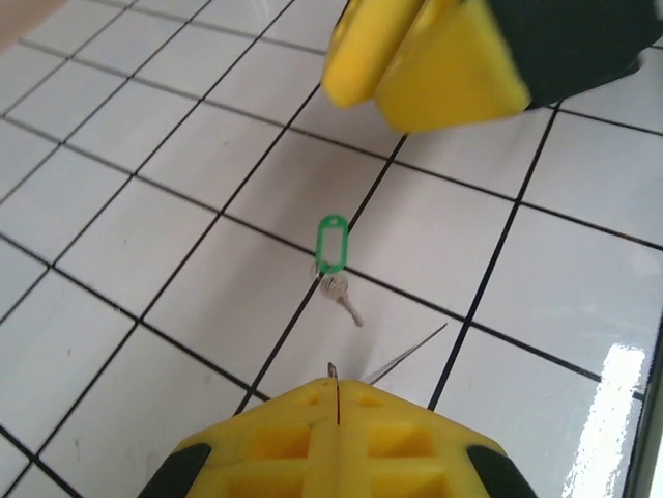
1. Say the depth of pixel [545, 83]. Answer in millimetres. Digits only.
104
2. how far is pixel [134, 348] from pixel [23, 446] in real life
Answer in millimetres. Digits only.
86
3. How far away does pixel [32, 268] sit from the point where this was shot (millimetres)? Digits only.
324
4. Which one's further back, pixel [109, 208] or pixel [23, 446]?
pixel [109, 208]
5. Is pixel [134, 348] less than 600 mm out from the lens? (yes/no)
yes
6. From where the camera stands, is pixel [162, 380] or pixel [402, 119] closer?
pixel [402, 119]
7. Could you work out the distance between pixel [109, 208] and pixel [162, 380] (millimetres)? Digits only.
163
